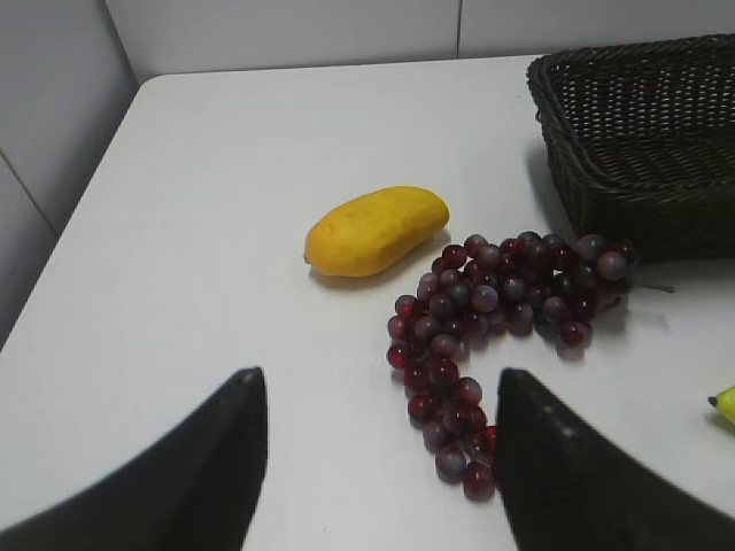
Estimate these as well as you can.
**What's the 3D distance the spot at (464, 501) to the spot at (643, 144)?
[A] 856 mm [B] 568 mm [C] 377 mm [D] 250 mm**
[C]

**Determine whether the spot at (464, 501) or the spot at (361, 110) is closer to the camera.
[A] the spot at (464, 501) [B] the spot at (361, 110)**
[A]

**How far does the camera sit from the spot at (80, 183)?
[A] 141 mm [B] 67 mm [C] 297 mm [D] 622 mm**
[D]

